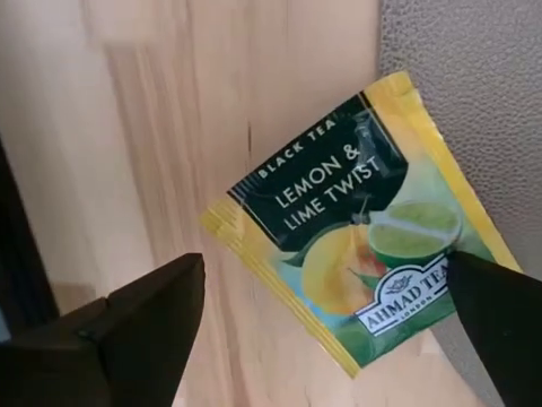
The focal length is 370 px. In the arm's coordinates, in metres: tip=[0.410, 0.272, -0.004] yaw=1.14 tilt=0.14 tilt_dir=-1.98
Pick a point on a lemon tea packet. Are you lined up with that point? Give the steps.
Lemon tea packet: pixel (353, 232)
Going straight down, the gripper lands at: (331, 270)
Gap right in the picture ≈ 0.005 m
Gap up in the picture ≈ 0.015 m
Picture right, in the arm's axes = (cos(yaw), sin(yaw)) = (cos(1.14), sin(1.14)) = (0.418, 0.909)
Picture up, in the arm's axes = (-sin(yaw), cos(yaw)) = (-0.909, 0.418)
Move = gap right * picture right + gap up * picture up = 0.005 * (0.418, 0.909) + 0.015 * (-0.909, 0.418) = (-0.012, 0.011) m
Target = tip + move = (0.410, 0.272) + (-0.012, 0.011) = (0.398, 0.283) m
Length of the move = sqrt((-0.012)^2 + 0.011^2) = 0.016 m
Lined up (within 0.02 m)? 0.016 < 0.02, so yes
